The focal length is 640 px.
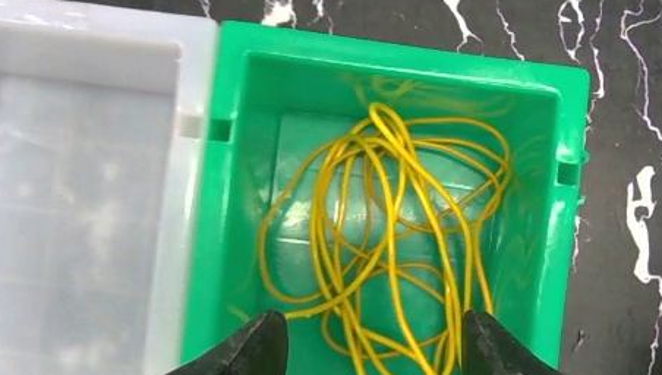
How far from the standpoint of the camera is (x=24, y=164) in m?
0.289

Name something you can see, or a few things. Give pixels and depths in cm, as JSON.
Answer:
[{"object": "green bin", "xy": [221, 257], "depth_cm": 20.4}]

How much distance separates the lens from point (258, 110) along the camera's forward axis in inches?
9.16

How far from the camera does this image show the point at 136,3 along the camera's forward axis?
0.295m

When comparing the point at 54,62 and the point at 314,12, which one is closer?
the point at 54,62

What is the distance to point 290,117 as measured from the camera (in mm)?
281

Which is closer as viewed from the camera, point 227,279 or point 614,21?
point 227,279

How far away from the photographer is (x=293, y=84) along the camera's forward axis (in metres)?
0.234

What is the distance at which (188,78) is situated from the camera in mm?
209

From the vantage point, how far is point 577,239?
0.273 metres

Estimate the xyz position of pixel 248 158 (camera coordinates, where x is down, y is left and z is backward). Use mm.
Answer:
(-9, 28, -225)

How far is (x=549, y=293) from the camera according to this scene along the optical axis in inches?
7.72

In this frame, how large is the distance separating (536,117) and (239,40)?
4.01 inches

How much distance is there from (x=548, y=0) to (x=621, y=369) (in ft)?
0.556

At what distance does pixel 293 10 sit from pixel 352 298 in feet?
0.421

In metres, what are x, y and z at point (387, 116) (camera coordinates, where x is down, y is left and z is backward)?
(-0.028, -0.023, -0.256)

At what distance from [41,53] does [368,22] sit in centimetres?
13.0

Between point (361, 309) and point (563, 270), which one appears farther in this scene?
point (361, 309)
